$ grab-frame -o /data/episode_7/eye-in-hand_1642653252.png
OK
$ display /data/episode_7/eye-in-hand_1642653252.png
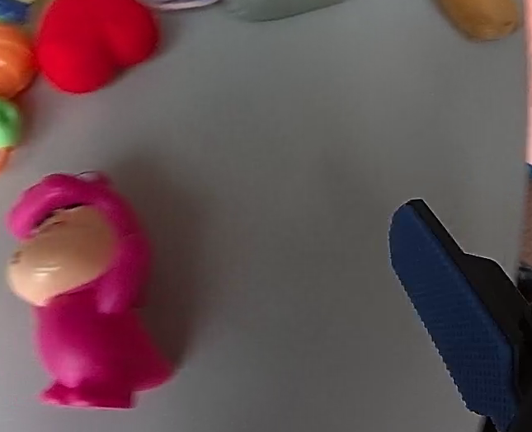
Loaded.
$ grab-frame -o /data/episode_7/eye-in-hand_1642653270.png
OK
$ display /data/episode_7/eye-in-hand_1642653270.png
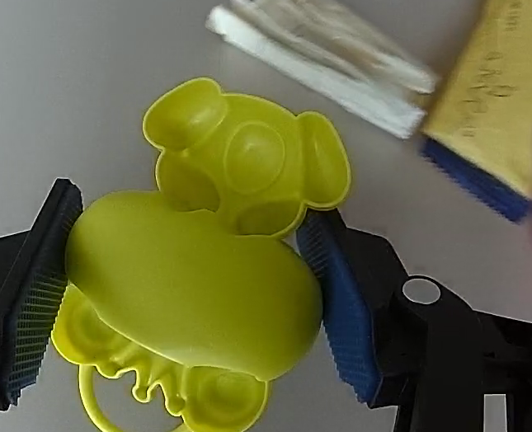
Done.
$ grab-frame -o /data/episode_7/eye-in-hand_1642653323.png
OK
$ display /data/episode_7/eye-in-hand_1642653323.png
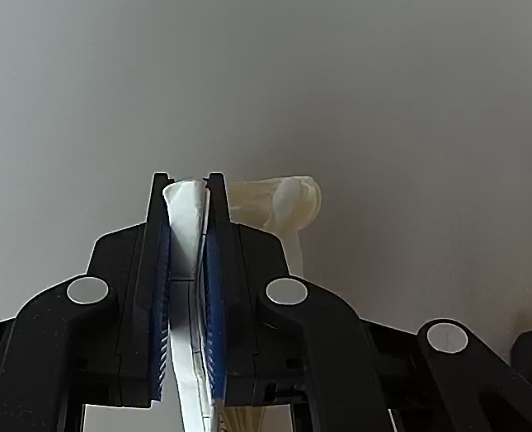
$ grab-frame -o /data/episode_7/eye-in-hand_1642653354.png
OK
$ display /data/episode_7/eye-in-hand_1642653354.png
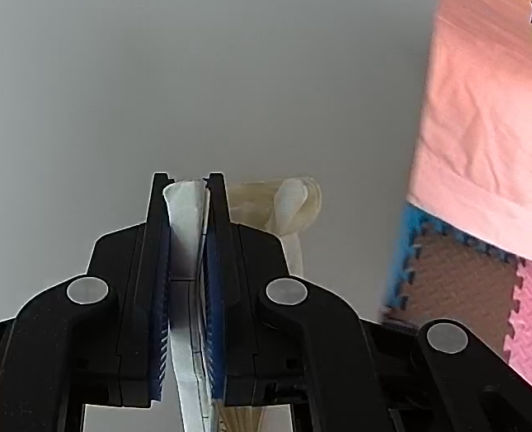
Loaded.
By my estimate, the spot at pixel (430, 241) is 1.130 metres from the camera.
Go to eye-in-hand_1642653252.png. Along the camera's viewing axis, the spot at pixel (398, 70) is 0.204 metres out.
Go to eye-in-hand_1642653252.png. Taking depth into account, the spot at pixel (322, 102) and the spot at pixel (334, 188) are 0.037 metres apart.
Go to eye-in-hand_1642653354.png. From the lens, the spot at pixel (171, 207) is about 0.107 metres away.
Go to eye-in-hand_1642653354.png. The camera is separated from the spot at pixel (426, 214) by 1.075 metres.
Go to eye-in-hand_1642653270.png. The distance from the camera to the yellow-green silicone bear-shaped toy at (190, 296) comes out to 0.089 metres.
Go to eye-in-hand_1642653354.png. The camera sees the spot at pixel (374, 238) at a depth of 0.233 metres.
